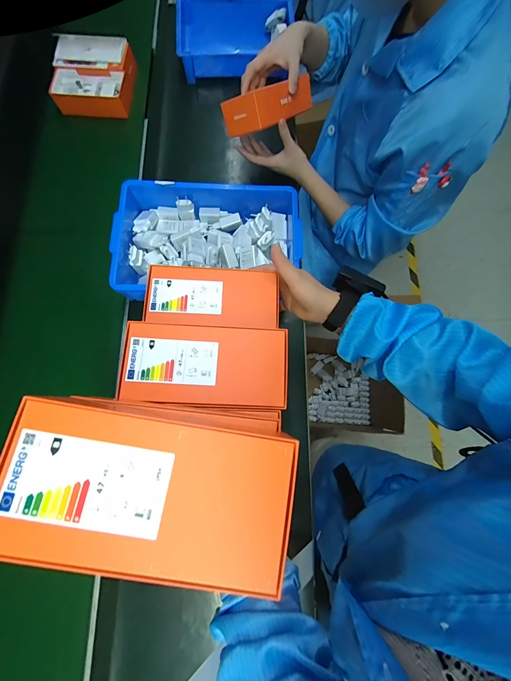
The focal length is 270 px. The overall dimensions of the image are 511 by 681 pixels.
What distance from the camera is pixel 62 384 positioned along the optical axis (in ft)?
2.00

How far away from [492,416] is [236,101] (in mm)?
641

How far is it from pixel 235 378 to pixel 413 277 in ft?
4.86

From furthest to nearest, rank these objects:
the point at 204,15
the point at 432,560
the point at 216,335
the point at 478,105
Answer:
the point at 204,15
the point at 478,105
the point at 216,335
the point at 432,560

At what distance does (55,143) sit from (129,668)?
115.8cm

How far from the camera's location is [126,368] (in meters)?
0.29

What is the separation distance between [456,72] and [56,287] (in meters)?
0.81

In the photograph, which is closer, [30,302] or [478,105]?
[478,105]

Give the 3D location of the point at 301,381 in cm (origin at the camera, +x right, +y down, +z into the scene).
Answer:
(9.8, 8.8, 58.3)

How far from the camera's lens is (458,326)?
1.043 ft

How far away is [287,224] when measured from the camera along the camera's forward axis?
615mm

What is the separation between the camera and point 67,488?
16.2 cm

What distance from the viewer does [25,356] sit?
0.60m

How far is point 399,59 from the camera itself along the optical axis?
43.0cm

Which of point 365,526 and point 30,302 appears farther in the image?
point 30,302

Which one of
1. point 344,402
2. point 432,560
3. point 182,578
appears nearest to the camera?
point 182,578

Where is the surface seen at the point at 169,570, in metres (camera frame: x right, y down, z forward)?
(-0.051, 0.135, 0.159)

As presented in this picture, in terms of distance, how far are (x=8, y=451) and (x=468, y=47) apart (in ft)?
2.26

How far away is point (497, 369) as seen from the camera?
0.878 ft

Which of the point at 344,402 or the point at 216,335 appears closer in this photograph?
the point at 216,335

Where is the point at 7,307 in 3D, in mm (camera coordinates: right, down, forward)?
(-540, -73, 591)

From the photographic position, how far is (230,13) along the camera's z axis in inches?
30.84

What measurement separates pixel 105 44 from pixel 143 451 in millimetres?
1054
